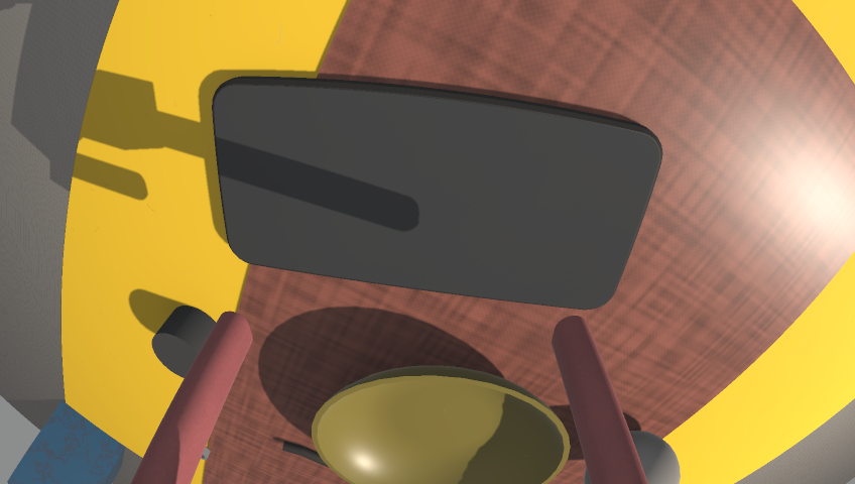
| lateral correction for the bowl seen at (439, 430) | right |
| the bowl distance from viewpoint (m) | 0.223 |
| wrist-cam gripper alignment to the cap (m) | left 0.112, down 0.049 |
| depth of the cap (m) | 0.183 |
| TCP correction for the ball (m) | right 0.125, down 0.106 |
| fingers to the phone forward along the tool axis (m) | 0.043 |
